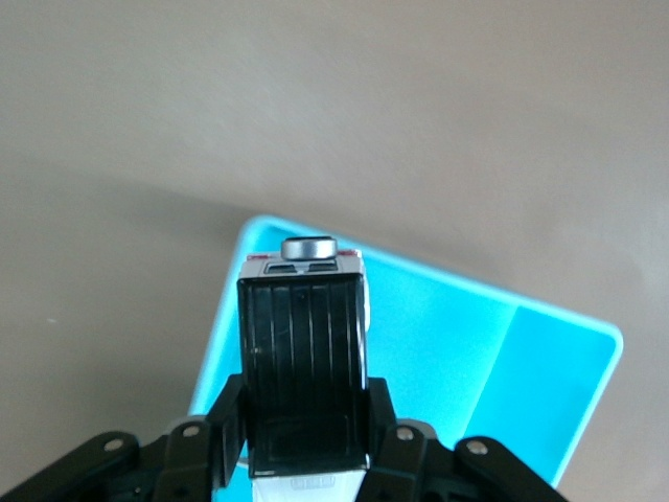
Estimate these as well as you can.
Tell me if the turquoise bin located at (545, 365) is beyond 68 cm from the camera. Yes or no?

no

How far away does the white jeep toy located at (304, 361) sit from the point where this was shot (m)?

about 0.144 m

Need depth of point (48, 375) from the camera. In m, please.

about 0.320 m

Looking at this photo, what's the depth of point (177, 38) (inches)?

about 11.0 in

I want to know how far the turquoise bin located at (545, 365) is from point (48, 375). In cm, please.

about 38.6 cm

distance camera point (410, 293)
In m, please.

about 0.334 m

